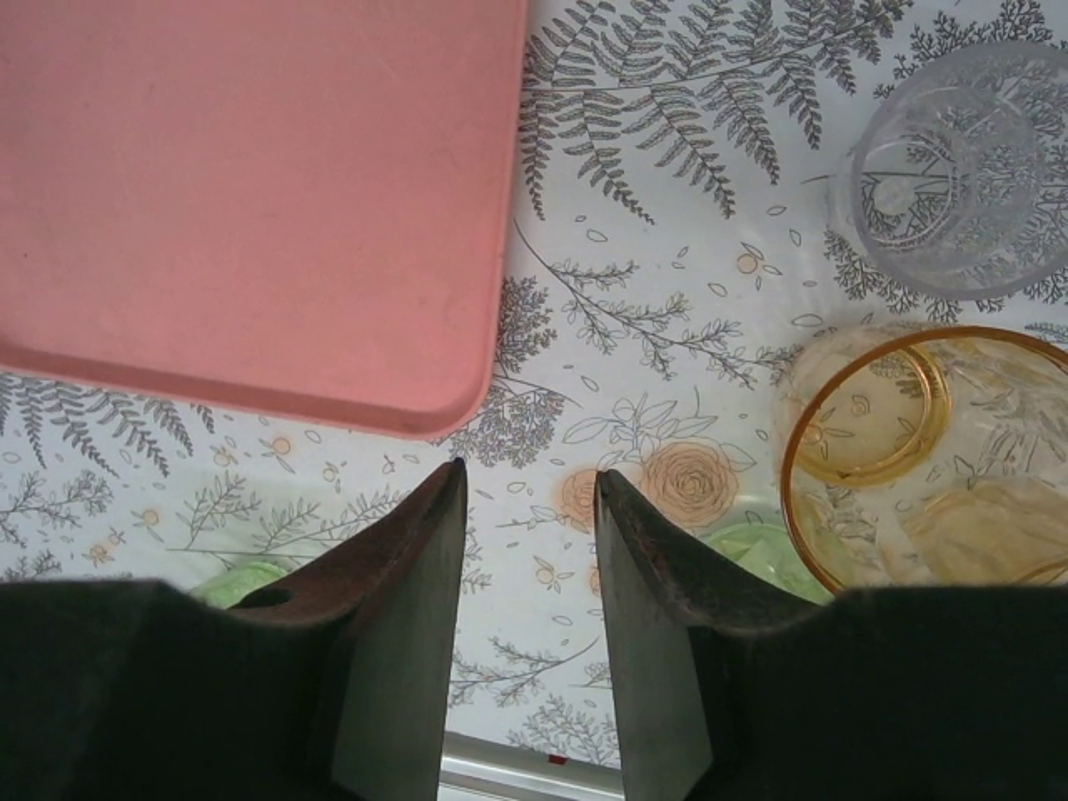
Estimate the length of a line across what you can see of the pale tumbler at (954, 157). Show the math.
Physical span ~ 8.4 cm
Edge pixels: (954, 50), (954, 299)
Span in pixels = 299 - 50 = 249 px
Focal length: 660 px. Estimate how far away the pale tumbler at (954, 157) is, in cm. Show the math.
Depth = focal length * physical span / span in pixels = 660 * 8.4 / 249 = 22.3 cm
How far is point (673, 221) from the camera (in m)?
0.252
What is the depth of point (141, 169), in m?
0.284
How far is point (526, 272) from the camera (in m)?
0.267
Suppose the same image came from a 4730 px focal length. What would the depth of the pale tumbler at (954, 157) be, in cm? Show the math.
Depth = focal length * physical span / span in pixels = 4730 * 8.4 / 249 = 159.6 cm
